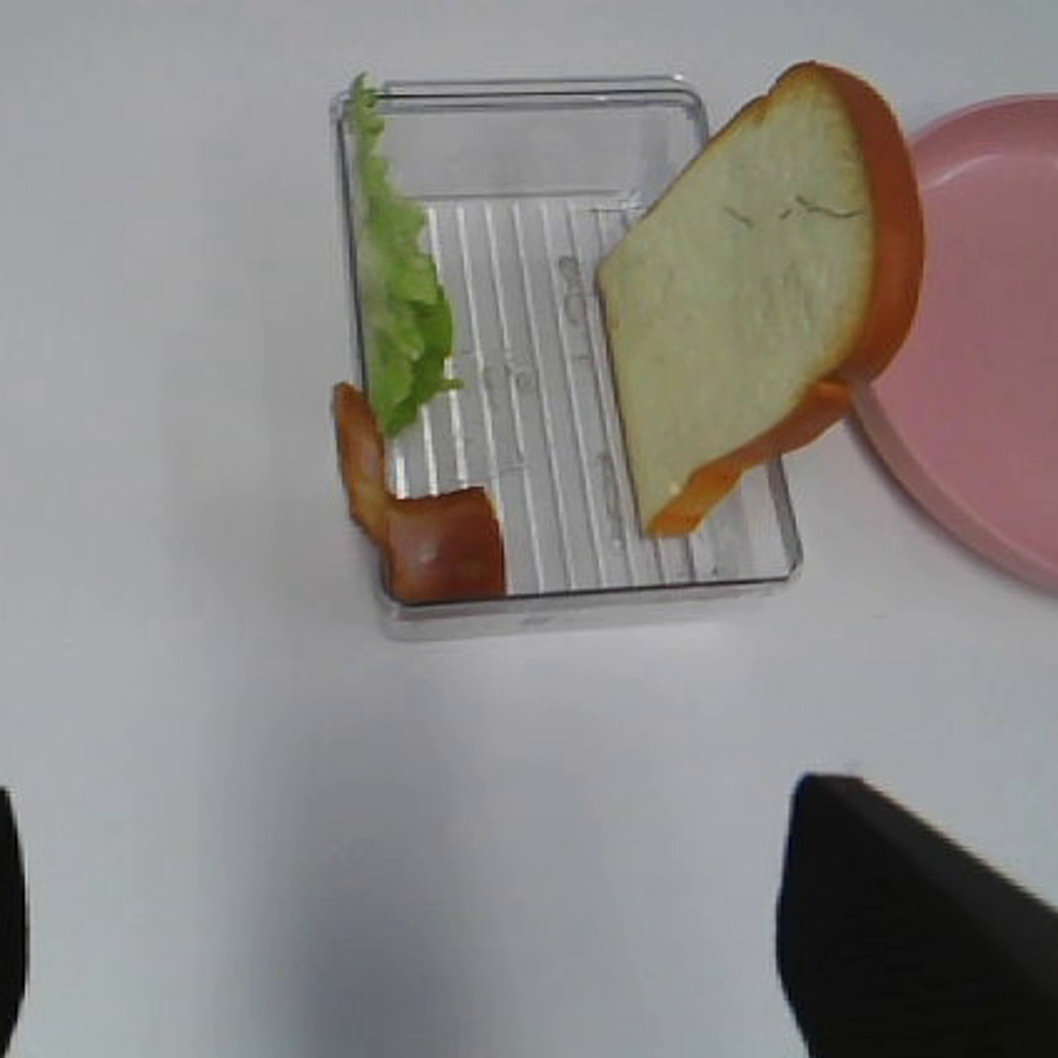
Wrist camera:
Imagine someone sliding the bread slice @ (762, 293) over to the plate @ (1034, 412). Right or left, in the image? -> right
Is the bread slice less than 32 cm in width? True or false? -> true
